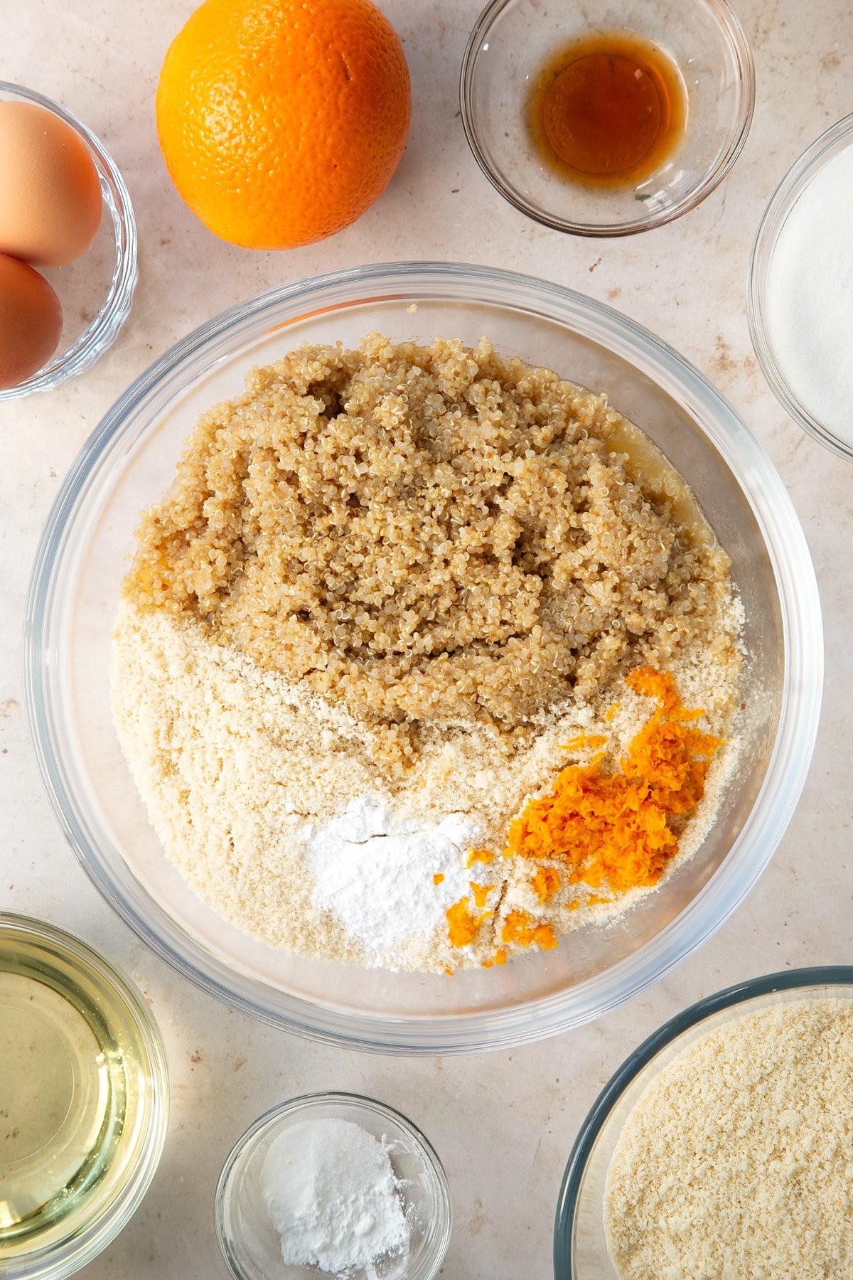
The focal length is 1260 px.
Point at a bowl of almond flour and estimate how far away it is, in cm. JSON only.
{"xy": [425, 660], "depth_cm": 38.3}
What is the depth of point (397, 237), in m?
0.426
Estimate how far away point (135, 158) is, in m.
0.423
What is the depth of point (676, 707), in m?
0.381
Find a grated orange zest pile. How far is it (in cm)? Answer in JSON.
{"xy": [605, 816], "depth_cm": 37.2}
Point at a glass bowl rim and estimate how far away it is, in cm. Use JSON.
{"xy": [790, 704], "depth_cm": 40.2}
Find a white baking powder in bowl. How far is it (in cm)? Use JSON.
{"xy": [390, 873], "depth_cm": 37.3}
